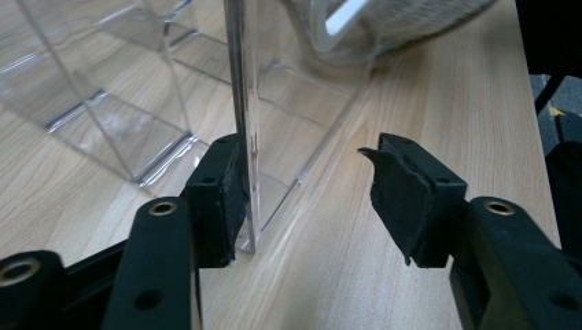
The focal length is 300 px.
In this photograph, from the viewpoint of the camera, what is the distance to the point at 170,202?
0.073 meters

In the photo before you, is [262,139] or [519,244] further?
[262,139]

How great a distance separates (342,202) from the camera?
0.173m

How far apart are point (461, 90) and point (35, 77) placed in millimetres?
331

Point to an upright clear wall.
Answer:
[243, 103]

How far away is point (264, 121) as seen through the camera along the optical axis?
0.207 meters

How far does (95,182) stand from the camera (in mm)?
171

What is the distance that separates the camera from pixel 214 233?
7.5 centimetres

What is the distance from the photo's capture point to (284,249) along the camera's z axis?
0.506 feet

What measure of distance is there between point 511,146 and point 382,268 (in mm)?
139

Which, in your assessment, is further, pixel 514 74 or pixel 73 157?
pixel 514 74

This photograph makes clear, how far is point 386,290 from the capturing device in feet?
0.476

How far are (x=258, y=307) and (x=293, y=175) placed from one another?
76mm

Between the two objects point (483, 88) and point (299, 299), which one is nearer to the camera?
point (299, 299)

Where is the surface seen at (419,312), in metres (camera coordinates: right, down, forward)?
(0.061, 0.070, 0.140)

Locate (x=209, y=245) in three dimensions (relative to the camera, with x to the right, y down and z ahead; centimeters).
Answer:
(-2.1, 2.1, 7.7)

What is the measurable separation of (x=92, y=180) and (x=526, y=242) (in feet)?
0.647

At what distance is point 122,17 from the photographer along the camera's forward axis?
0.276 meters
